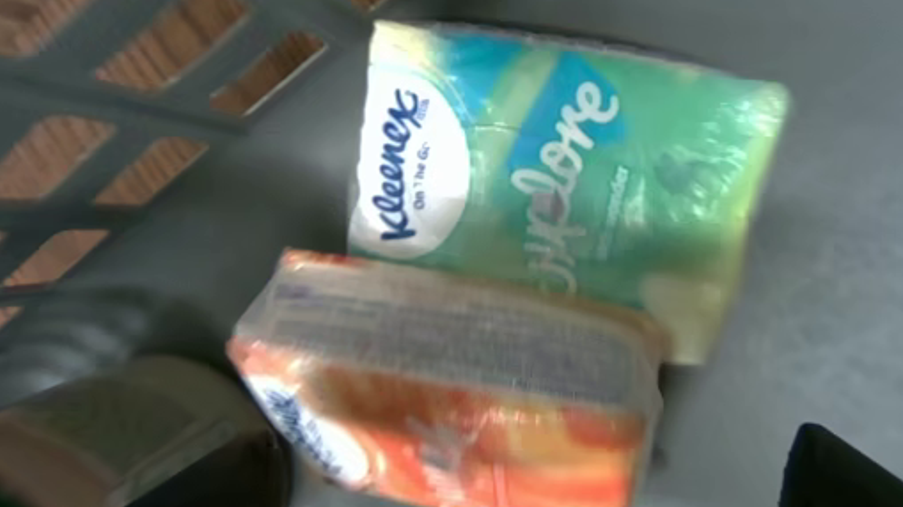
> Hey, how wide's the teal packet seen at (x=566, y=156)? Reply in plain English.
My estimate is 4.4 cm.
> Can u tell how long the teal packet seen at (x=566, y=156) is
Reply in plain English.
Probably 7.4 cm.
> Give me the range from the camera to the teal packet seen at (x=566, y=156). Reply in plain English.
It's about 10.3 cm away.
